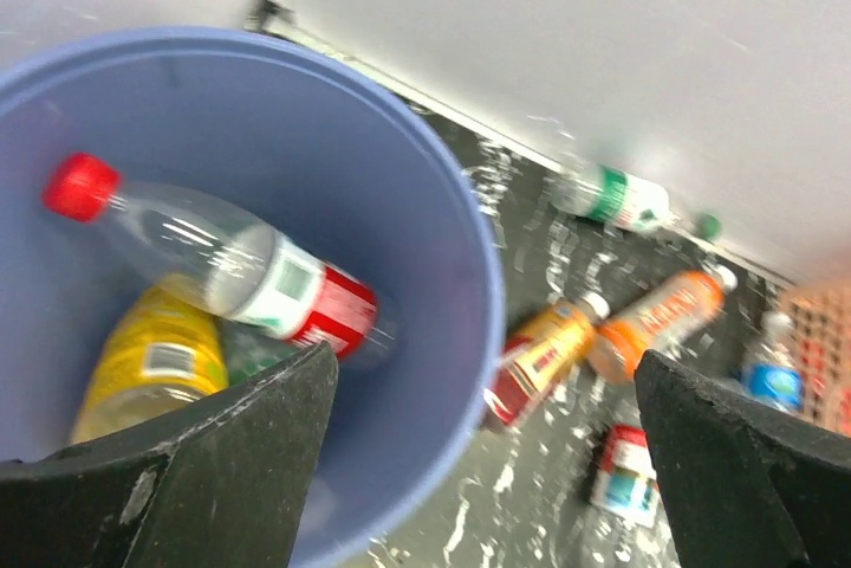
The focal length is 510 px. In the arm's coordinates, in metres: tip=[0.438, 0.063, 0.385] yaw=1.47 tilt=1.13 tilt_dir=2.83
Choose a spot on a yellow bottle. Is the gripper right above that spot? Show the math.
Yellow bottle: pixel (158, 369)
Where the gripper would land: (335, 385)
Offset right in the picture ≈ -0.111 m
Offset up in the picture ≈ 0.001 m
Picture right, in the arm's axes = (cos(yaw), sin(yaw)) = (cos(1.47), sin(1.47)) = (0.101, 0.995)
Picture up, in the arm's axes = (-sin(yaw), cos(yaw)) = (-0.995, 0.101)
Move = offset right × picture right + offset up × picture up = -0.111 × (0.101, 0.995) + 0.001 × (-0.995, 0.101) = (-0.012, -0.110) m
Goal = tip + move = (0.438, 0.063) + (-0.012, -0.110) = (0.426, -0.047) m
Distance to move = √((-0.012)² + (-0.110)²) = 0.111 m
Lined up (within 0.02 m)? 0.111 ≥ 0.02, so no
